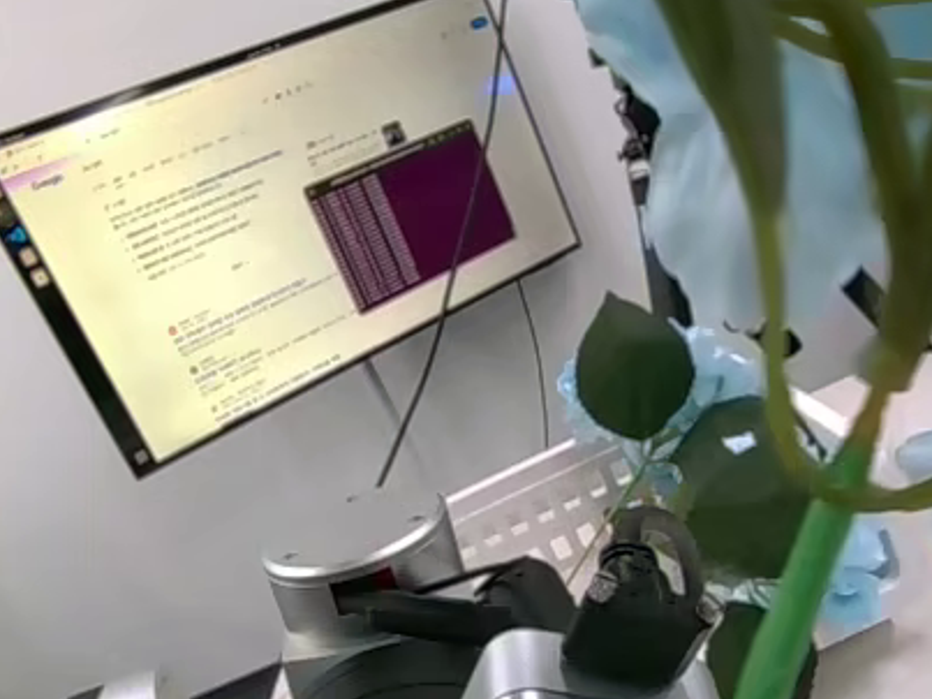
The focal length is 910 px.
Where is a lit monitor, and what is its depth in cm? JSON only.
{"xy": [271, 221], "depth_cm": 176.8}
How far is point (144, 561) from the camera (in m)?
2.37
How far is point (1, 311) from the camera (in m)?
2.11
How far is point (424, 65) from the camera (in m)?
1.89
